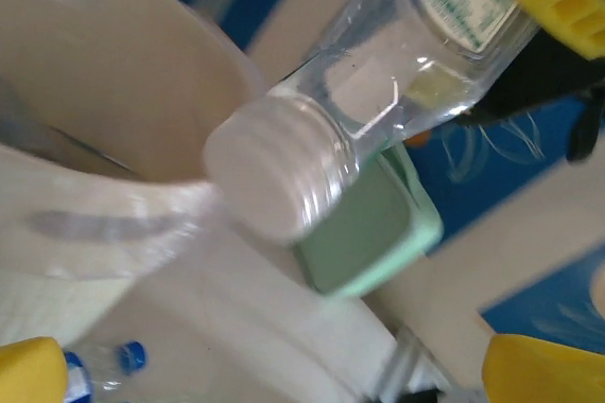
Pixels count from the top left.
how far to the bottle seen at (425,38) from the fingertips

Something like 111 millimeters.

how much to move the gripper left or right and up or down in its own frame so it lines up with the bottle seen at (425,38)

The gripper should go 50 millimeters right and 62 millimeters up.

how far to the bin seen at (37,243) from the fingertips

Something like 159 millimeters.

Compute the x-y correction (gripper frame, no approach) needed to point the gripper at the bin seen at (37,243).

Aligning the claw with the bin seen at (37,243) in the gripper's frame takes 115 millimeters left and 34 millimeters down.

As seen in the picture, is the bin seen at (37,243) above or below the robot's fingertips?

In the picture, the bin seen at (37,243) is above the robot's fingertips.

